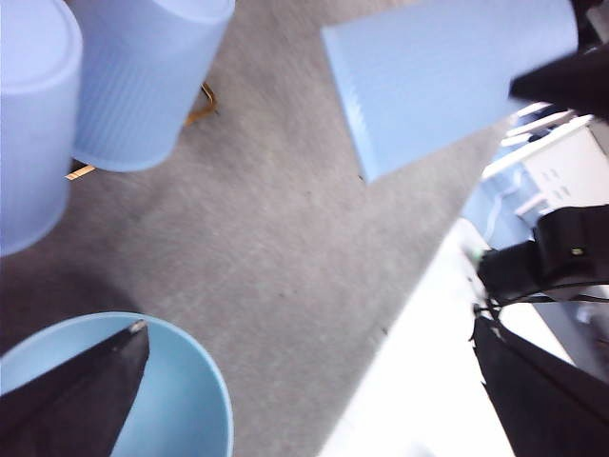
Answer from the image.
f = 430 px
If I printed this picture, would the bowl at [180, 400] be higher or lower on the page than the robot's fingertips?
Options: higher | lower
lower
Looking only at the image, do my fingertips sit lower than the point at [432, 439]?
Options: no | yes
no
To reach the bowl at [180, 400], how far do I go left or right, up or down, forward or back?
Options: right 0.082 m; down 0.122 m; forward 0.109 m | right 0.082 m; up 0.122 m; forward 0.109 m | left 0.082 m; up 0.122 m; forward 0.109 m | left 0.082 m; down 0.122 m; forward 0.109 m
left 0.082 m; down 0.122 m; forward 0.109 m
